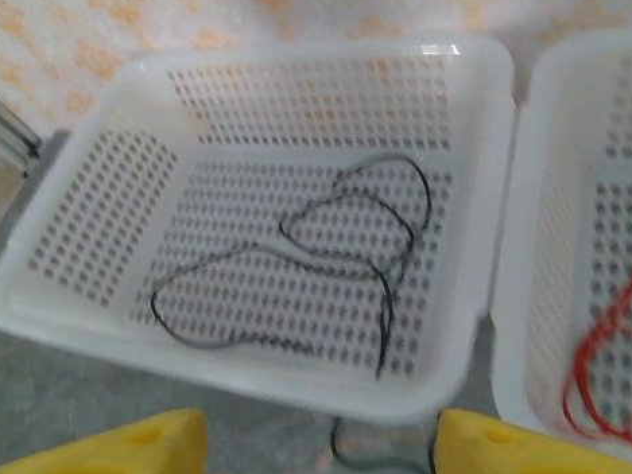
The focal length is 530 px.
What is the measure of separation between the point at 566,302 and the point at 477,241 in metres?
0.092

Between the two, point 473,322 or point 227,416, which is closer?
point 473,322

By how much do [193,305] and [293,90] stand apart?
199 millimetres

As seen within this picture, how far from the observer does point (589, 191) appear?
0.377 m

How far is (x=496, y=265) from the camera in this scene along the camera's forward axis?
275 mm

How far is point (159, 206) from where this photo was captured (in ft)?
1.645

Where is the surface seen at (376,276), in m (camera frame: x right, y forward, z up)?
(0.046, 0.399, -0.030)

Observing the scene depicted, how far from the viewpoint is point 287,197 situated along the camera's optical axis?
46.8 centimetres

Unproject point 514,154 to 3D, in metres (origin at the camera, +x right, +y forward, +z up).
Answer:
(0.115, 0.303, 0.048)

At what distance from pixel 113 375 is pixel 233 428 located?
126 mm

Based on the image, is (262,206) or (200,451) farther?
(262,206)

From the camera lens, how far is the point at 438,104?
399 mm

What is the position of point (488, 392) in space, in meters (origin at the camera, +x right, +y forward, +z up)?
(0.112, 0.341, -0.101)

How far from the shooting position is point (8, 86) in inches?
23.58

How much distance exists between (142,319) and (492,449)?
421 millimetres

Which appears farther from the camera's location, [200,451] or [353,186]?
[353,186]

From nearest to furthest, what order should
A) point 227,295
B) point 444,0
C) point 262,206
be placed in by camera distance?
point 444,0
point 227,295
point 262,206

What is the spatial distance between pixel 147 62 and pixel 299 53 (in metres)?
0.151

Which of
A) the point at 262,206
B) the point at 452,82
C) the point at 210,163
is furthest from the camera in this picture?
the point at 210,163

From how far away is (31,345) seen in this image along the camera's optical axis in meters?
0.488

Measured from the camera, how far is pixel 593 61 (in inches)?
12.87

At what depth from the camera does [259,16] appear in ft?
1.332

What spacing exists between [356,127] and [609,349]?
252mm
